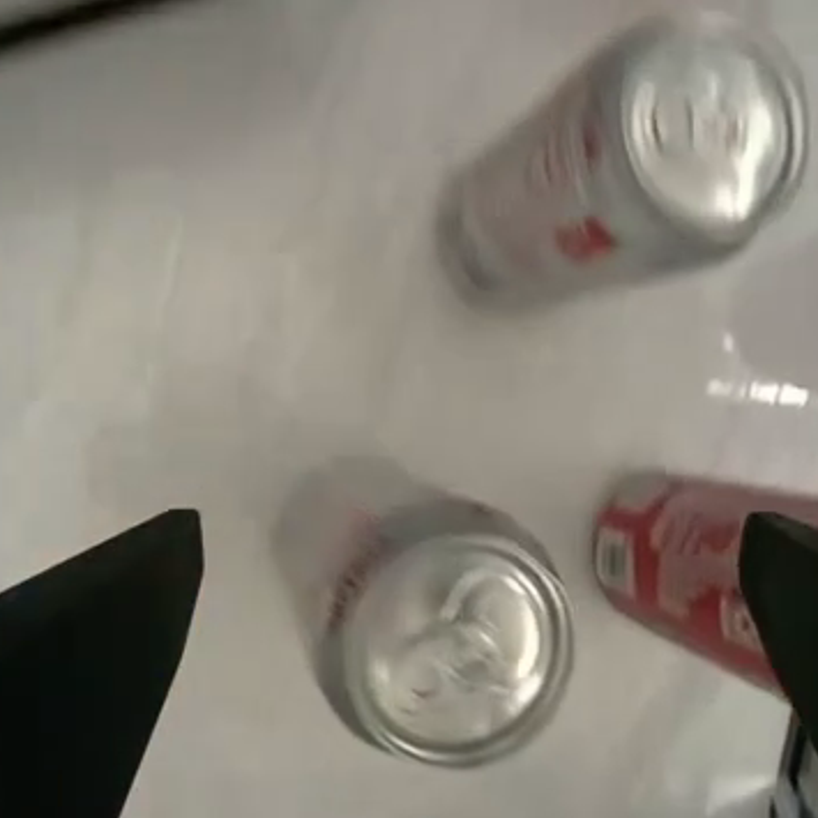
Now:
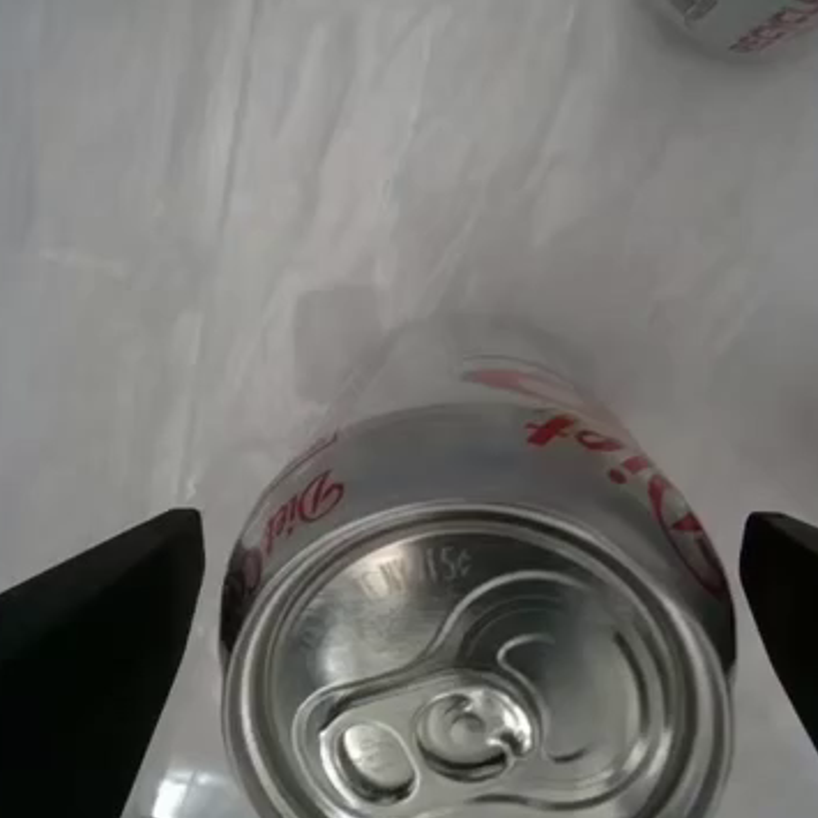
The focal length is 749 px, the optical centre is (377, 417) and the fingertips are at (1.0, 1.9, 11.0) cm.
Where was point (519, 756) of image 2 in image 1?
[492, 661]
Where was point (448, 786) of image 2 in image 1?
[458, 683]
